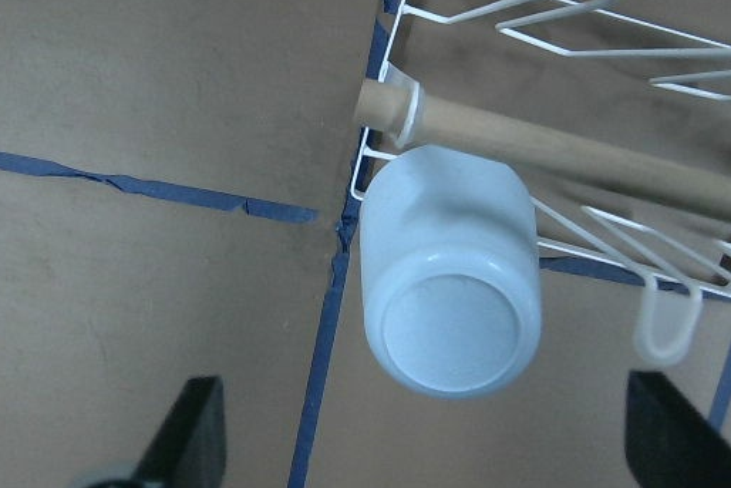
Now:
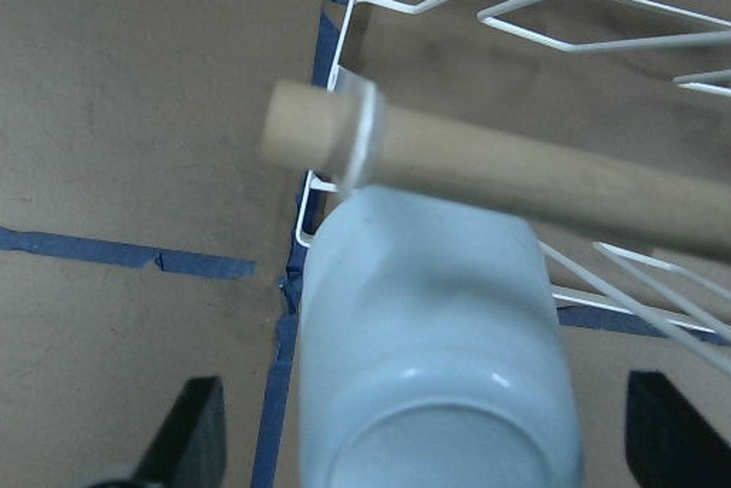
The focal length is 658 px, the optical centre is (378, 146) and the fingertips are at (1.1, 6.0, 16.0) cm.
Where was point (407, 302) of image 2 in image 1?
[434, 218]
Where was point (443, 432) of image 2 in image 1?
[453, 292]
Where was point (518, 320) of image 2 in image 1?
[505, 234]
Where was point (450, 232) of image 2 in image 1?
[463, 180]
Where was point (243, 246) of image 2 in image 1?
[309, 198]
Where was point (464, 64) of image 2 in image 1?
[484, 63]
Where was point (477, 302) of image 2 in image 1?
[478, 220]
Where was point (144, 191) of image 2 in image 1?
[236, 153]
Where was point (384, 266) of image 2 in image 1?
[419, 199]
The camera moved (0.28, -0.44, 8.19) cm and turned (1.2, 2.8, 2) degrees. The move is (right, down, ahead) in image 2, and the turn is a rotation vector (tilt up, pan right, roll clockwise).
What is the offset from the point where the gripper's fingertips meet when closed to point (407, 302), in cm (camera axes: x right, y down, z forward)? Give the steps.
Same point in image 1: (434, 218)
Lens distortion: small
Corrected for the turn = (434, 218) rotated by (-1.2, -2.8, -2) degrees = (405, 230)
Parallax in y = 230 − 302 = -72 px
Pixels from centre = 230 − 146 = 84 px
Depth = (focal length × move down − pixels from centre × move ahead) ÷ parallax = (658 × (-0.44) − 84 × 8.19) ÷ (-72) = (-289.52 − 687.96) ÷ (-72) = -977.48 ÷ (-72) = 13.6 cm
Right of the camera = (x − centre x) × depth ÷ focal length = (407 − 378) × 13.6 ÷ 658 = 0.6 cm
Down from the camera = (y − centre y) × depth ÷ focal length = (302 − 146) × 13.6 ÷ 658 = 3.2 cm
Offset = (right, down, depth) − fingertips = (0.6, 3.2, 13.6) − (1.1, 6.0, 16.0) = (-0.5, -2.8, -2.4) cm
Between the fingers? no
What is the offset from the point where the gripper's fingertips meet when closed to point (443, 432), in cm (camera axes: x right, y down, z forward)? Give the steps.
Same point in image 1: (453, 292)
Lens distortion: small
Corrected for the turn = (453, 292) rotated by (-1.2, -2.8, -2) degrees = (426, 304)
Parallax in y = 304 − 432 = -128 px
Pixels from centre = 304 − 146 = 158 px
Depth = (focal length × move down − pixels from centre × move ahead) ÷ parallax = (658 × (-0.44) − 158 × 8.19) ÷ (-128) = (-289.52 − 1294.02) ÷ (-128) = -1583.54 ÷ (-128) = 12.4 cm
Right of the camera = (x − centre x) × depth ÷ focal length = (443 − 378) × 12.4 ÷ 658 = 1.2 cm
Down from the camera = (y − centre y) × depth ÷ focal length = (432 − 146) × 12.4 ÷ 658 = 5.4 cm
Offset = (right, down, depth) − fingertips = (1.2, 5.4, 12.4) − (1.1, 6.0, 16.0) = (0.1, -0.6, -3.6) cm
Between the fingers? maybe
